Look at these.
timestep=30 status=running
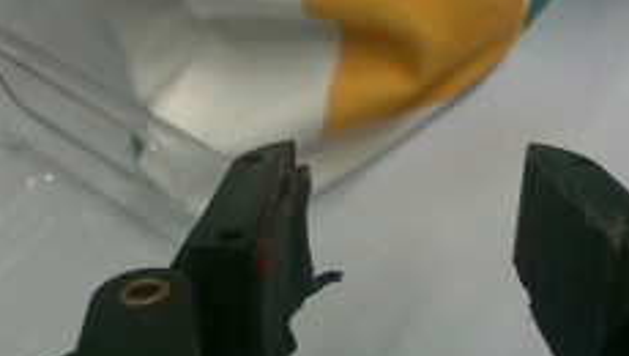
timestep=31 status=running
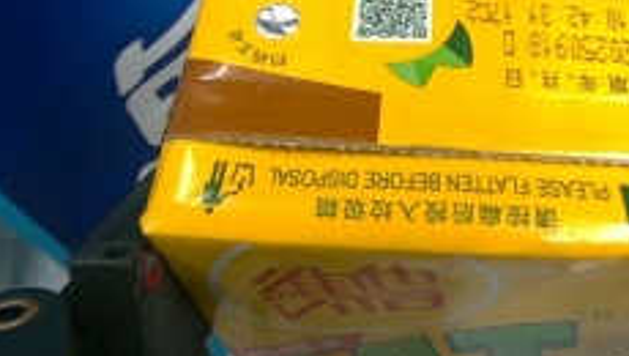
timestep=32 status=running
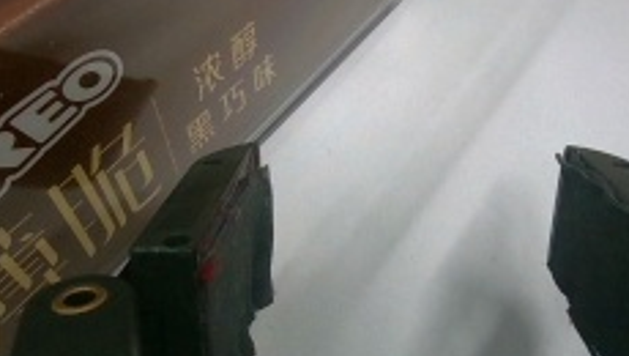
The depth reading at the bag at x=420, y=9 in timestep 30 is 7.5 inches.
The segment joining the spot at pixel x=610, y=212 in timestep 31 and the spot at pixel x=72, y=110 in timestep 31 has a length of 3.7 inches.
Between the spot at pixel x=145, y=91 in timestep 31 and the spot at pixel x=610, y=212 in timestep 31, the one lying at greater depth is the spot at pixel x=145, y=91 in timestep 31.
